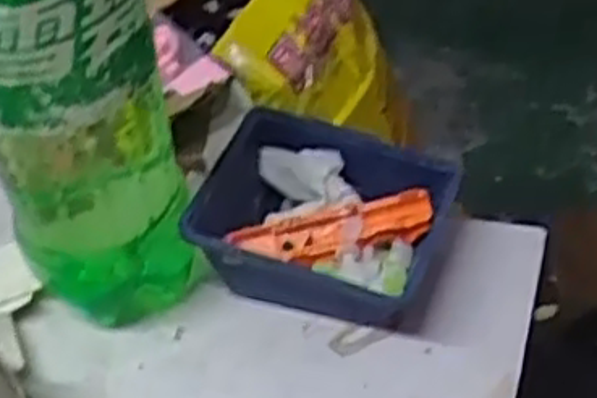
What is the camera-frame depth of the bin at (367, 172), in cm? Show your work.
Edges: (200, 186), (444, 252)
Physical span across the view ~ 15.4 cm
Apparent span = sqrt((444 - 200)**2 + (252 - 186)**2) = 253 px
Focal length ~ 1000 px
Depth = focal length * physical span / apparent span = 1000 * 15.4 / 253 = 60.9 cm
